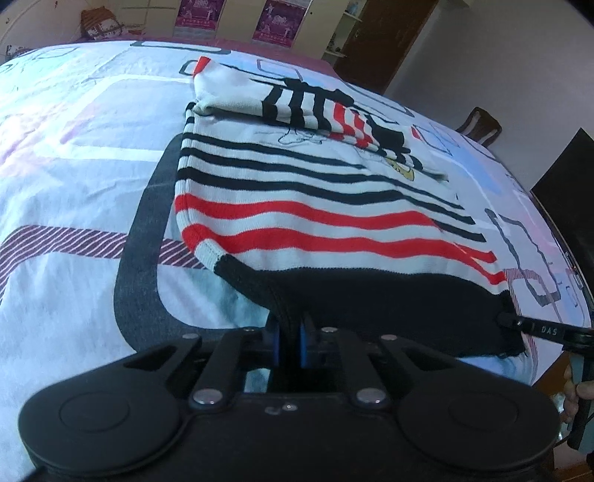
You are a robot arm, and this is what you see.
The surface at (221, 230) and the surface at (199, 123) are 0.154m apart.
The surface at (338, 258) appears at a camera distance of 0.215m.
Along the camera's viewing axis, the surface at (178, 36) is 1.771m out.
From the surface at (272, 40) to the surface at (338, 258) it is 2.716m.
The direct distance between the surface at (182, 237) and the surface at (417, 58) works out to 3.833m.
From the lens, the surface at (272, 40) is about 2.050m away.
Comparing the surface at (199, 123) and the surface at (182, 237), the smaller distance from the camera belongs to the surface at (182, 237).
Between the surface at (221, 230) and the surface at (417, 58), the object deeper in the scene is the surface at (417, 58).
